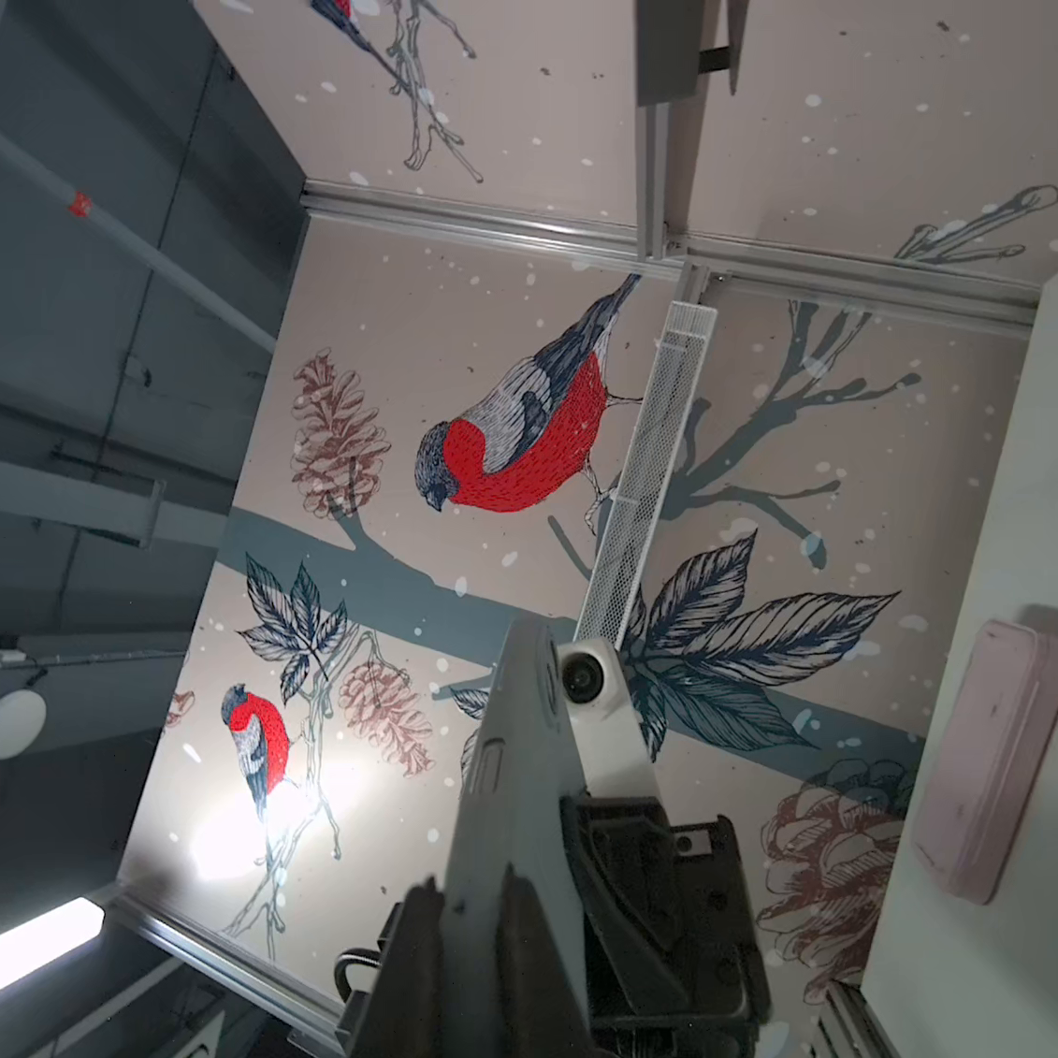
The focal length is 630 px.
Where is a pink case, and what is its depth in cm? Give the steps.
Location: (1020, 668)
Edges: (944, 889), (1032, 630)
Span in the image = sqrt((1032 - 944)^2 + (889 - 630)^2) = 274 px
Real span ≈ 19.7 cm
Distance = focal length * real span / span in the image = 630 * 19.7 / 274 = 45.3 cm
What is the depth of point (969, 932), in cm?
49.2
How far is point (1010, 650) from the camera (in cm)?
48.9
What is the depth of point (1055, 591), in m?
0.502
